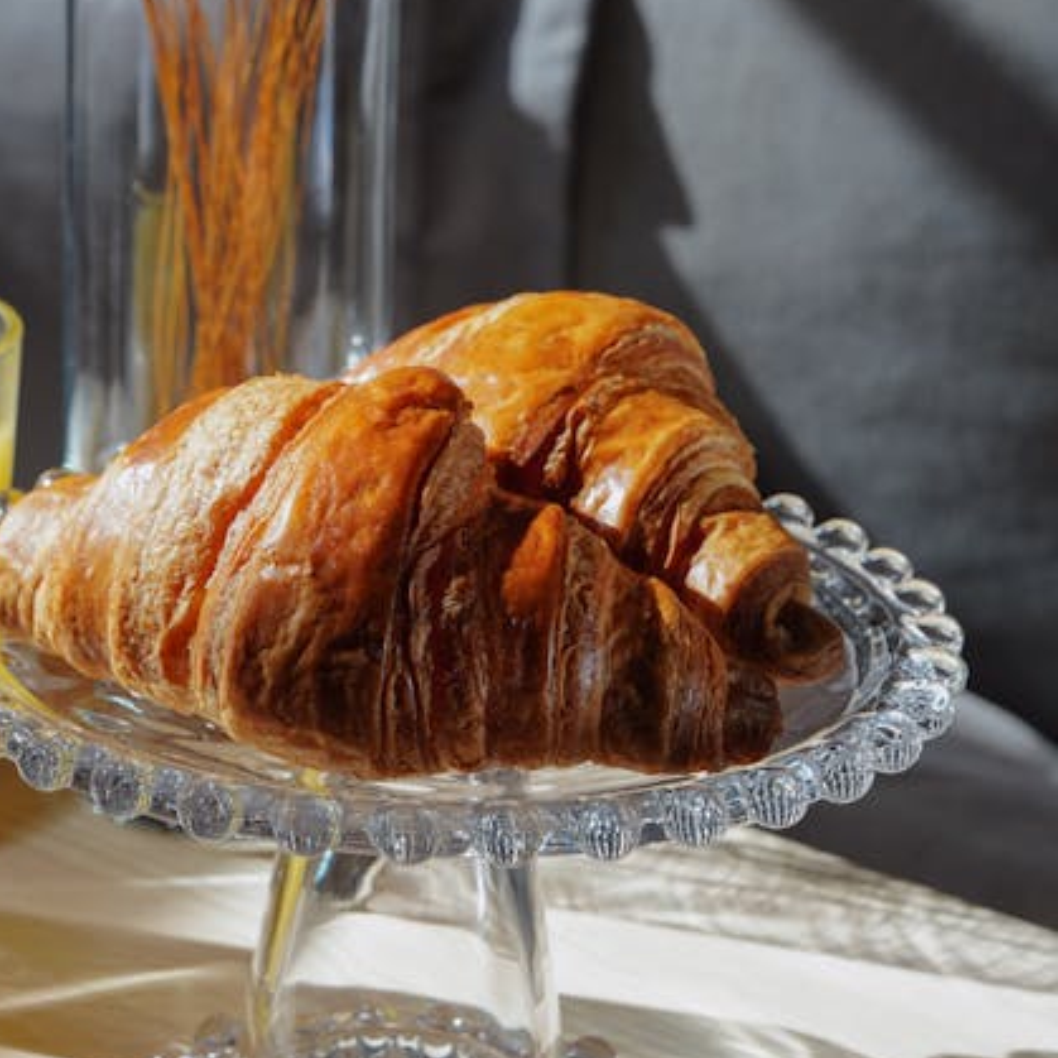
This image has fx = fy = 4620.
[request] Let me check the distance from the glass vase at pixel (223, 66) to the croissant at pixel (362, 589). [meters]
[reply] I get 0.235 meters.
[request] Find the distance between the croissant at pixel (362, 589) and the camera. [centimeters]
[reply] Maybe 87.6 centimeters.
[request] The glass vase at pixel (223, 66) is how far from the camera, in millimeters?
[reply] The glass vase at pixel (223, 66) sits about 1087 millimeters away.
